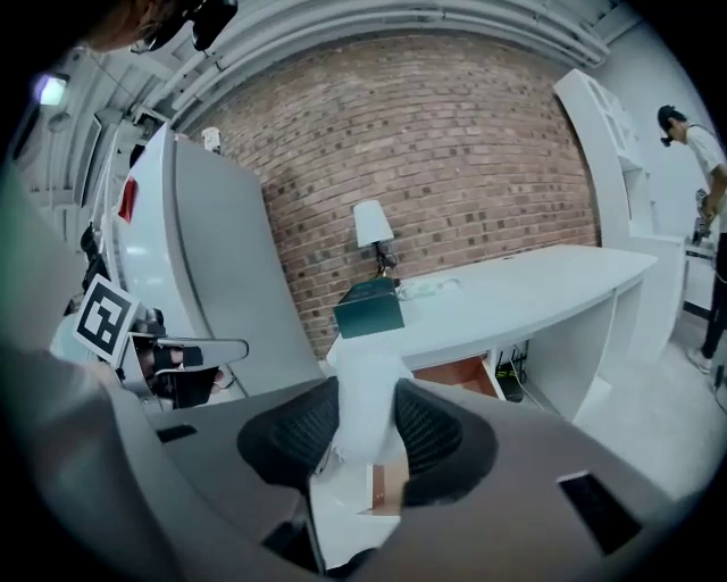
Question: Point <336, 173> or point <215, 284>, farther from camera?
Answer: Point <336, 173>.

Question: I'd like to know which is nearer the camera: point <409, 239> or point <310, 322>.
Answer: Point <409, 239>.

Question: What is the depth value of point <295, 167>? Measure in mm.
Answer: 801 mm.

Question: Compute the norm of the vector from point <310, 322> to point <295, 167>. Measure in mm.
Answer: 914 mm.

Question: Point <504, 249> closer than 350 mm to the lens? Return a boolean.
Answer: False

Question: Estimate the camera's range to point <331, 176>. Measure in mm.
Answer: 802 mm.

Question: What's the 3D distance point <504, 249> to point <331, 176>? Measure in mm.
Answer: 1044 mm.

